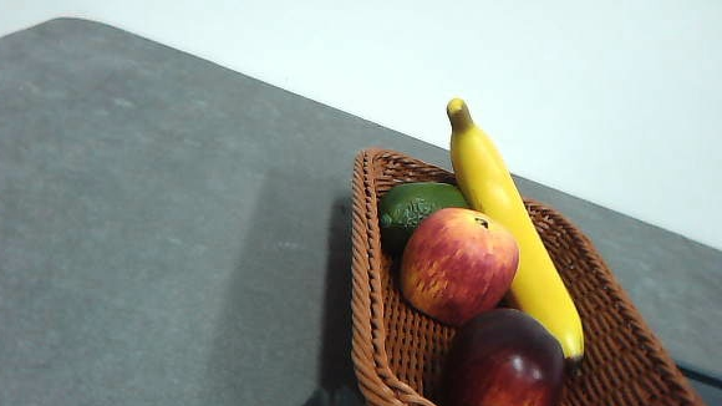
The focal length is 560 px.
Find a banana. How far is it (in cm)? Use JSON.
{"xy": [538, 293], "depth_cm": 37.4}
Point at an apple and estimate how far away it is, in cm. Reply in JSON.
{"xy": [461, 257], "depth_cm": 33.2}
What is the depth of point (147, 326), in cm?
28.7
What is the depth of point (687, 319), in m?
0.556
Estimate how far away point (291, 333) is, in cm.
32.4
